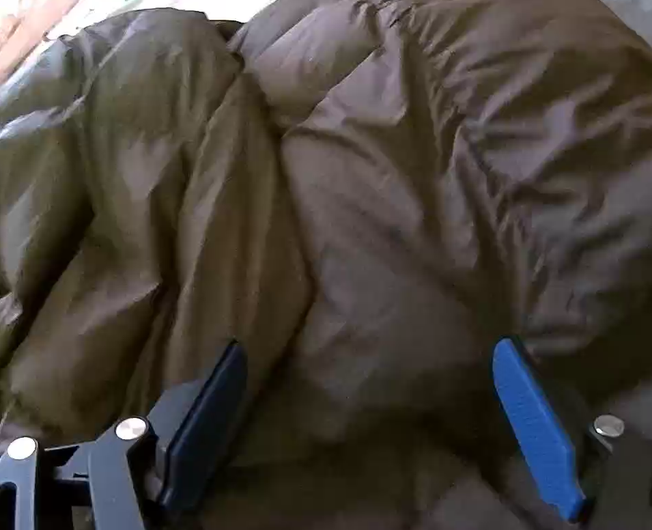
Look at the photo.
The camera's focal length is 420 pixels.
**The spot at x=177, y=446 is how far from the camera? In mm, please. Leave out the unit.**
73

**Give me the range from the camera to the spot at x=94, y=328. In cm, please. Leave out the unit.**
15.7

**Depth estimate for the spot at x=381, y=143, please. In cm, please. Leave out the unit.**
14.5

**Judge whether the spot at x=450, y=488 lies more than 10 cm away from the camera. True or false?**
true

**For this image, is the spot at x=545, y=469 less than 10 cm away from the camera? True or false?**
true

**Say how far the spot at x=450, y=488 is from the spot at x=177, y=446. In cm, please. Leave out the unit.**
12.7

